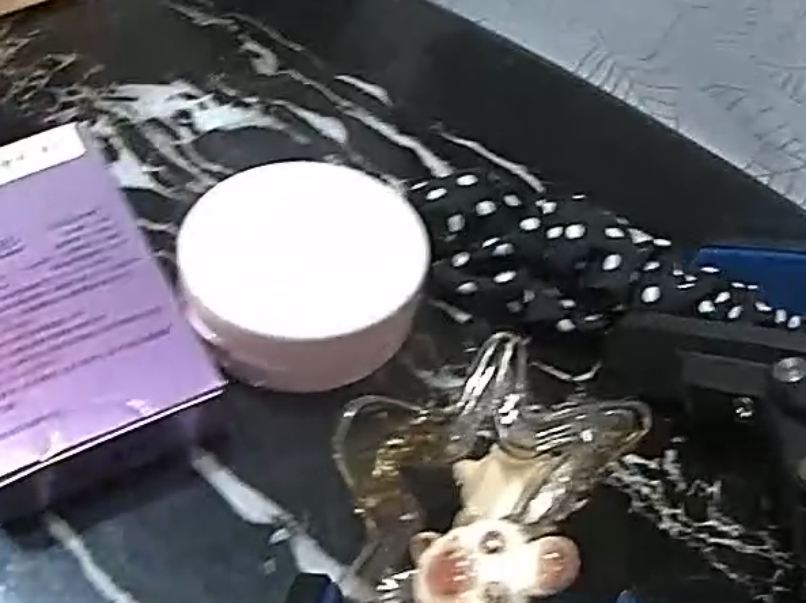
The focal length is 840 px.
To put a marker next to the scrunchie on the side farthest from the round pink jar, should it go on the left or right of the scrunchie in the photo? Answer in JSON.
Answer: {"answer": "right"}
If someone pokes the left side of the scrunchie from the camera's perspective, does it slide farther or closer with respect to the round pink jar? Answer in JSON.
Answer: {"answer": "farther"}
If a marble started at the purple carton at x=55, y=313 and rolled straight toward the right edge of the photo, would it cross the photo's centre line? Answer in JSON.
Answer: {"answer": "yes"}
